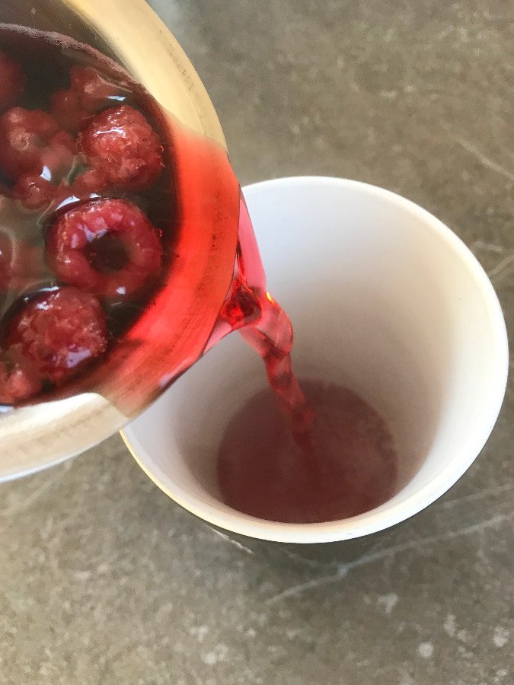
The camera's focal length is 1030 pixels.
is the raspberry at (104,248) thinner than 5 cm across
Answer yes or no.
=> yes
What's the camera's distance to the raspberry at (104,248)?
=> Approximately 17.8 cm.
